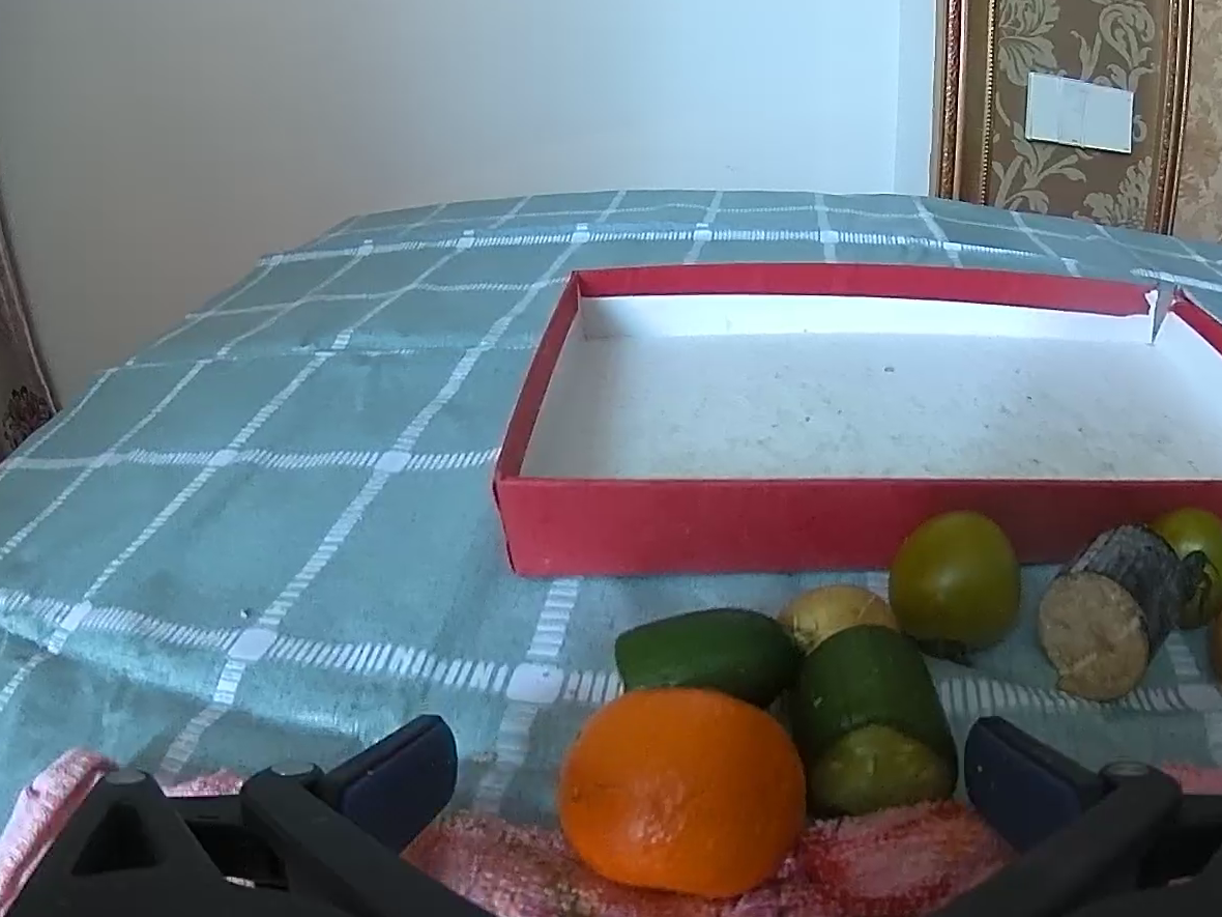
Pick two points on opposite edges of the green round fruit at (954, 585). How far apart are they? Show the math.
Actual size ≈ 3.6 cm
Edge pixels: (925, 522), (984, 648)
Apparent size = √((984 − 925)² + (648 − 522)²) = 139 px
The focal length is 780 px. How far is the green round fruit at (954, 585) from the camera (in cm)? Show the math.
Distance = focal length × actual size ÷ apparent size = 780 × 3.6 ÷ 139 = 20.2 cm
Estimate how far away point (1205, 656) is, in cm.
18.9
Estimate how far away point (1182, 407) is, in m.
0.314
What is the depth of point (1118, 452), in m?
0.281
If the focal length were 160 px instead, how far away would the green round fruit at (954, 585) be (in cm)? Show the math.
Distance = focal length × actual size ÷ apparent size = 160 × 3.6 ÷ 139 = 4.1 cm
